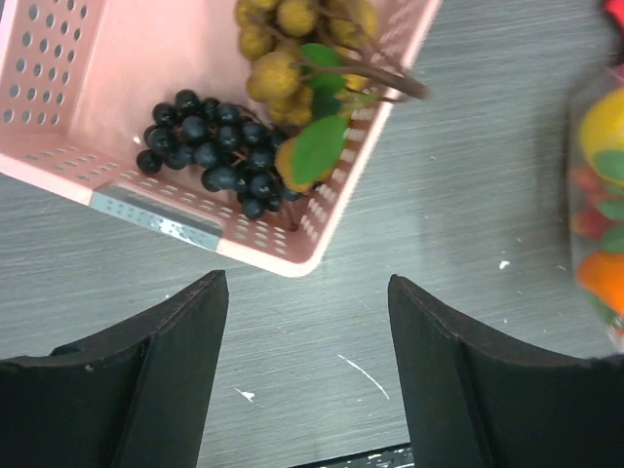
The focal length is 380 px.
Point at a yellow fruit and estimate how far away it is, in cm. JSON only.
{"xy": [297, 19], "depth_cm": 21.7}
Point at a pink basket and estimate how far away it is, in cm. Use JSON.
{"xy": [90, 63], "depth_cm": 27.5}
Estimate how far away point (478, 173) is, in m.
0.34
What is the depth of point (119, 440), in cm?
7.0
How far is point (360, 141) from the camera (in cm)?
24.3
